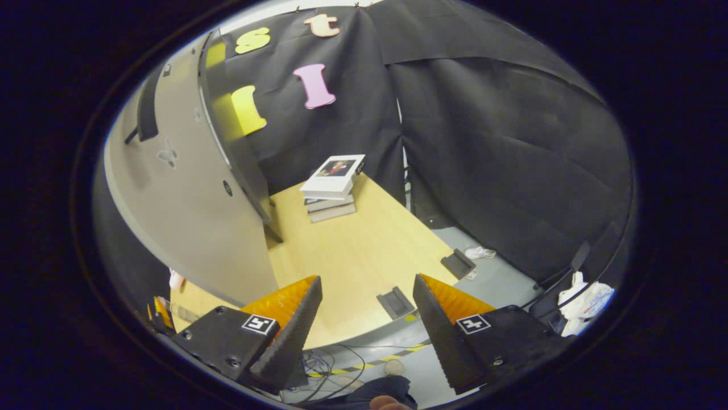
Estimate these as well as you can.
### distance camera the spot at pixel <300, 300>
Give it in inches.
Roughly 4.0 inches from the viewpoint.

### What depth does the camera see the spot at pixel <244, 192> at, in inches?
That's 14.5 inches.

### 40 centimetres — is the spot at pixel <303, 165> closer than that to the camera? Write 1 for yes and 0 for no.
0

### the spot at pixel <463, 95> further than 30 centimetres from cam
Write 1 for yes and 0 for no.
1

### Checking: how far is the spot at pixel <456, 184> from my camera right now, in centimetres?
Depth: 89.1 centimetres.

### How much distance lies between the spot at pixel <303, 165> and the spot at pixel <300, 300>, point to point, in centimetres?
85.4 centimetres or so.

